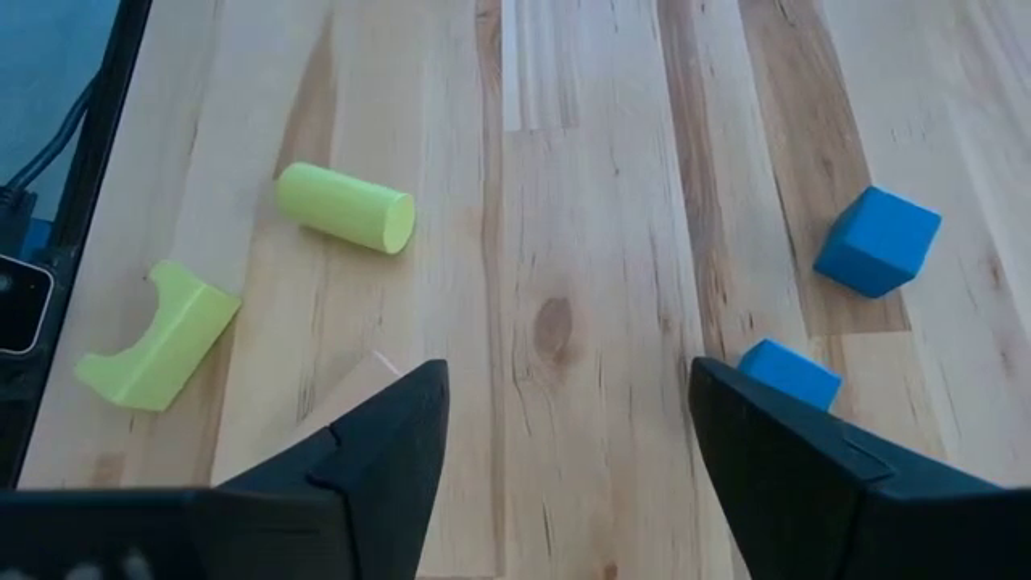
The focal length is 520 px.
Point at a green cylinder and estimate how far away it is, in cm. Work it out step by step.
Pixel: (347, 207)
Endpoints: (276, 186), (413, 228)
Size in the image = sqrt((413 - 276)^2 + (228 - 186)^2) = 143 px
Physical size ≈ 6.8 cm
Distance = focal length * physical size / size in the image = 520 * 6.8 / 143 = 24.7 cm
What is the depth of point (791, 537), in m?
0.07
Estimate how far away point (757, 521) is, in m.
0.08
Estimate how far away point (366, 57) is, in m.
0.30
